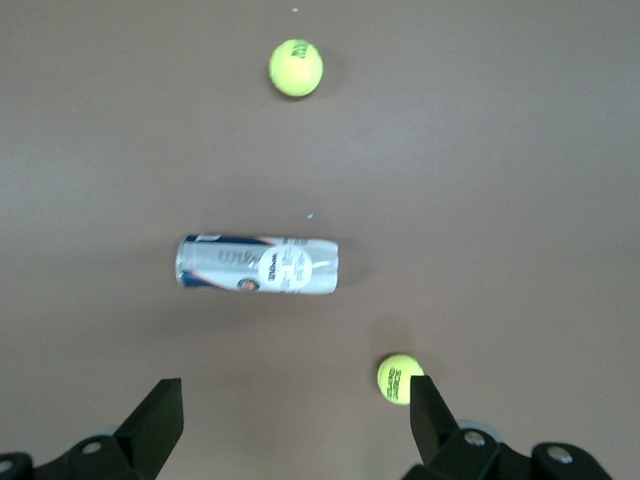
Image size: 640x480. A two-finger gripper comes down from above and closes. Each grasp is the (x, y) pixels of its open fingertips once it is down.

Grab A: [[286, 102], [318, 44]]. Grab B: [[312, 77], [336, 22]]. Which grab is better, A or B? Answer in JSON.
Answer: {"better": "A", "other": "finger_hits_object"}

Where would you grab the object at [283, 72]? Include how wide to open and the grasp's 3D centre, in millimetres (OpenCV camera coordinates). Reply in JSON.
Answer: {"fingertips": [[263, 76], [329, 64]], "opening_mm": 88, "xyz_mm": [-34, -225, 507]}

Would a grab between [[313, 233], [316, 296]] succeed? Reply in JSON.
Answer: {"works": false, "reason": "off_balance"}

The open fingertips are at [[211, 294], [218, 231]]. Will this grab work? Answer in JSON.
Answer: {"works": false, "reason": "off_balance"}

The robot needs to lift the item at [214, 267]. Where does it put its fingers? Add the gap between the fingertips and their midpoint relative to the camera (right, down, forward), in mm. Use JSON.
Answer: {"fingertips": [[260, 294], [261, 230]], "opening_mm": 90, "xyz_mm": [-85, 30, 535]}

